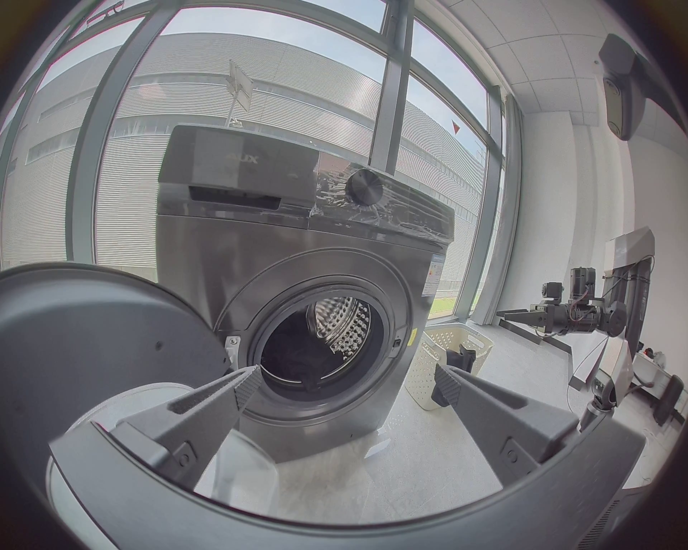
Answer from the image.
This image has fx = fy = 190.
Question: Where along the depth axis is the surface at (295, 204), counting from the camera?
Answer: roughly 0.242 m

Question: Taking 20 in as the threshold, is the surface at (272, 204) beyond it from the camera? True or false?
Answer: false

